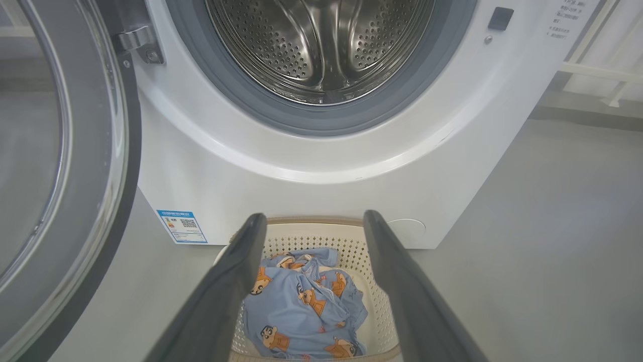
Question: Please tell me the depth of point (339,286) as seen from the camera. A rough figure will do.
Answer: 0.42 m.

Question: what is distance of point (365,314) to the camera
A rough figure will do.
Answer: 0.42 m.

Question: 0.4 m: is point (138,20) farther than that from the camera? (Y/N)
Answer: N.

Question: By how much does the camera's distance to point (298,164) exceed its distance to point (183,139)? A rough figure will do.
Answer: 0.06 m.

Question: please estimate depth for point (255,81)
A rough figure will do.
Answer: 0.33 m.

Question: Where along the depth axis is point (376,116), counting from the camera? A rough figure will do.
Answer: 0.34 m.

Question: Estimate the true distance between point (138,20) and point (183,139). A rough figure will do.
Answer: 0.14 m.

